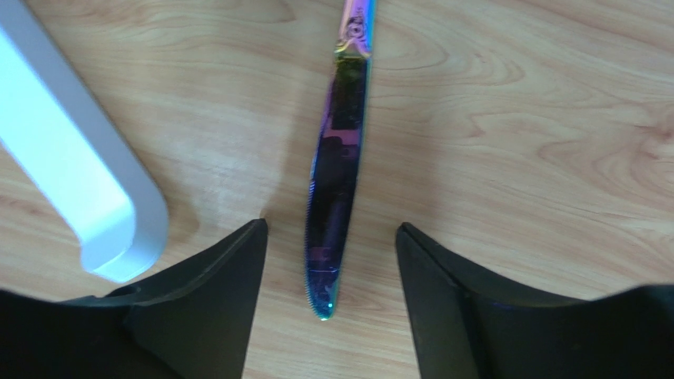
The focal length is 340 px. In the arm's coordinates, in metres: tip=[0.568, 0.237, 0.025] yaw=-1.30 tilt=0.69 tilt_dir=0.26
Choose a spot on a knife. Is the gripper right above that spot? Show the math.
Knife: at (333, 180)
Spot straight below the gripper: (331, 227)
Gap right in the image ≈ 0.001 m
Gap up in the image ≈ 0.022 m
Image right, in the arm's axes = (cos(yaw), sin(yaw)) = (cos(-1.30), sin(-1.30)) = (0.267, -0.964)
Image up, in the arm's axes = (-sin(yaw), cos(yaw)) = (0.964, 0.267)
Move = gap right × image right + gap up × image up = 0.001 × (0.267, -0.964) + 0.022 × (0.964, 0.267) = (0.021, 0.005) m
New position = tip + move = (0.568, 0.237) + (0.021, 0.005) = (0.589, 0.242) m
Distance to move = √(0.021² + 0.005²) = 0.022 m
Lined up (within 0.02 m)? 0.022 ≥ 0.02, so no
